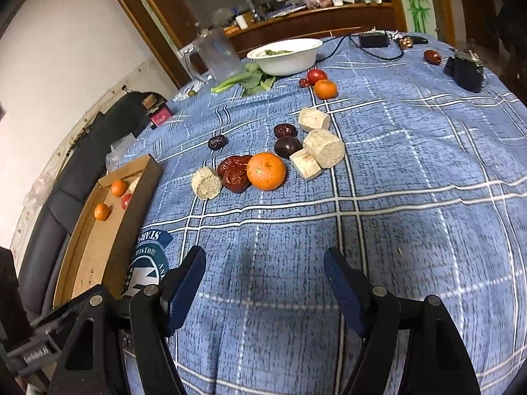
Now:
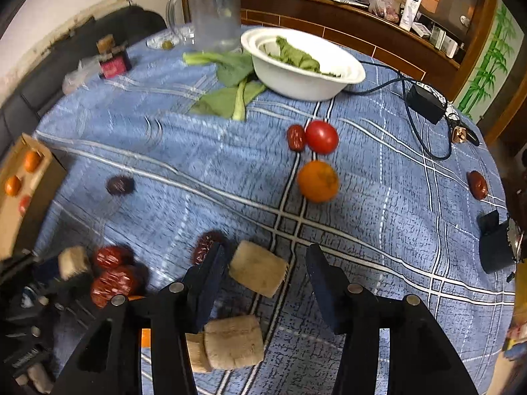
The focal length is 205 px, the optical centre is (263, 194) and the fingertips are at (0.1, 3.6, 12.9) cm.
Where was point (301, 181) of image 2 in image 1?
[318, 93]
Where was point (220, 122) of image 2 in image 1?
[263, 93]
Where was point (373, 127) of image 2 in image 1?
[343, 64]
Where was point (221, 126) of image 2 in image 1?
[264, 94]
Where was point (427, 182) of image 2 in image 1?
[392, 71]
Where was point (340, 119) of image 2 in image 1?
[323, 68]
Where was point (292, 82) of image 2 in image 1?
[288, 63]
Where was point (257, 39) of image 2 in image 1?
[256, 54]
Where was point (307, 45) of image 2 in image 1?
[283, 47]
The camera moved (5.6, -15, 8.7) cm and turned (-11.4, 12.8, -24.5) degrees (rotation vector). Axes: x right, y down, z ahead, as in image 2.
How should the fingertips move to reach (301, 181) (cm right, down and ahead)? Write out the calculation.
Same point in image 1: (318, 93)
Lens distortion: too large to triangulate
Estimated depth ≈ 15.3 cm
Right of the camera = (x - centre x) × depth / focal length = (301 - 263) × 15.3 / 205 = 2.8 cm
Down from the camera = (y - centre y) × depth / focal length = (181 - 194) × 15.3 / 205 = -1.0 cm
From the fingertips = (right, down, depth) - fingertips = (2.8, -1.0, 15.3) - (0.1, 3.6, 12.9) = (2.7, -4.6, 2.4) cm
If I closed now, would that point be between the fingertips? no
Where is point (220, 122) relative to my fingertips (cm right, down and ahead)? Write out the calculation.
Same point in image 1: (263, 93)
Lens distortion: too large to triangulate
Estimated depth ≈ 17.5 cm
Right of the camera ≈ -3.9 cm
Down from the camera ≈ -6.6 cm
From the fingertips = (right, down, depth) - fingertips = (-3.9, -6.6, 17.5) - (0.1, 3.6, 12.9) = (-4.0, -10.2, 4.6) cm
If I closed now, would that point be between the fingertips? no
